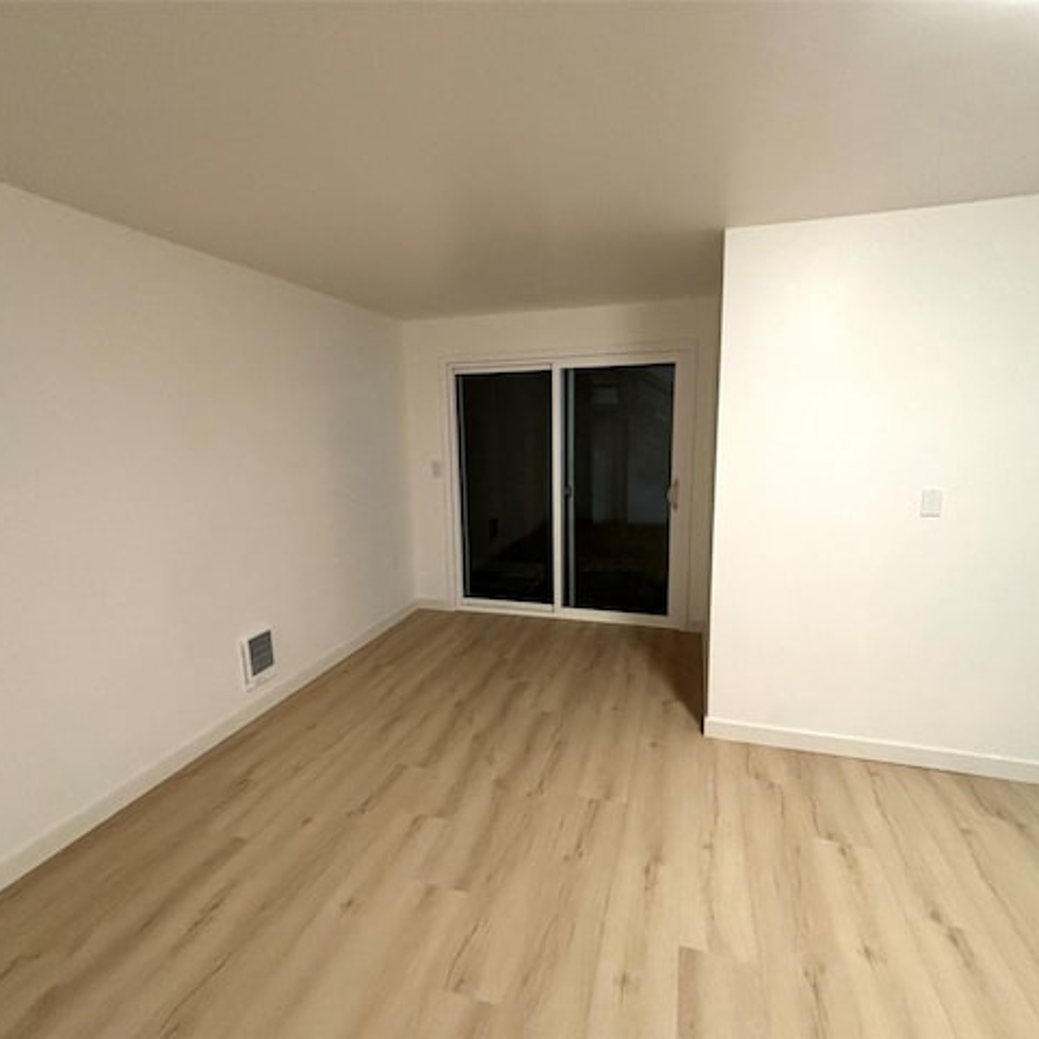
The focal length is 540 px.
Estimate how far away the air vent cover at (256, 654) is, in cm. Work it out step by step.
Endpoints: (253, 632), (259, 684)
Real size ≈ 27.5 cm
Size in the image = √((259 - 253)² + (684 - 632)²) = 52 px
Distance from the camera = focal length × real size / size in the image = 540 × 27.5 / 52 = 285.6 cm
